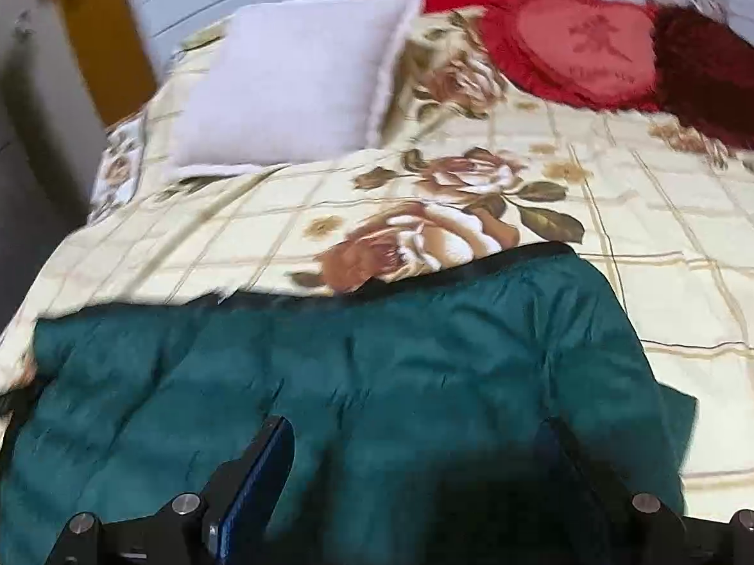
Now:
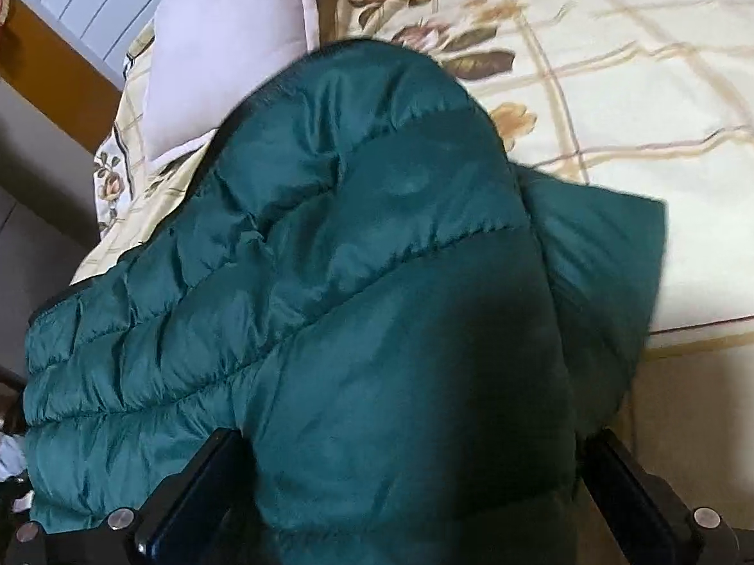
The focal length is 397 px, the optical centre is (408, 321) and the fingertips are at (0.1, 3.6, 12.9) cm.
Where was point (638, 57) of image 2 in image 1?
[679, 264]
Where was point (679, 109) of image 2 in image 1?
[701, 319]
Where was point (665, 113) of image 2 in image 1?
[692, 319]
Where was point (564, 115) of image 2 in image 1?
[622, 301]
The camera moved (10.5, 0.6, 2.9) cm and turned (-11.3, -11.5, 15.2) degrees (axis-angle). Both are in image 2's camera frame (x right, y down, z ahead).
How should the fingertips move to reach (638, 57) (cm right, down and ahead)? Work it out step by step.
In image 1: (679, 264)
Lens distortion: noticeable, but triangulation still works here
With the camera's turn undone = (679, 264) rotated by (11.3, 11.5, -15.2) degrees = (800, 59)
Disparity in x = 800 - 638 = 162 px
Pixels from centre = 800 - 408 = 392 px
Depth = (focal length · move right - pixels from centre · move ahead) / disparity = (397 · 10.5 - 392 · 2.9) / 162 = (4168.5 - 1136.8) / 162 = 3031.7 / 162 = 18.7 cm
Right of the camera ≈ 15.3 cm
Down from the camera ≈ -17.6 cm
Offset = (right, down, depth) - fingertips = (15.3, -17.6, 18.7) - (0.1, 3.6, 12.9) = (15.2, -21.2, 5.8) cm
Between the fingers? no
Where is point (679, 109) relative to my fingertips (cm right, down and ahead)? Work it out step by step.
In image 1: (701, 319)
Lens distortion: too large to triangulate
Estimated depth ≈ 15.1 cm
Right of the camera ≈ 14.3 cm
Down from the camera ≈ -11.2 cm
Offset = (right, down, depth) - fingertips = (14.3, -11.2, 15.1) - (0.1, 3.6, 12.9) = (14.2, -14.8, 2.2) cm
Between the fingers? no
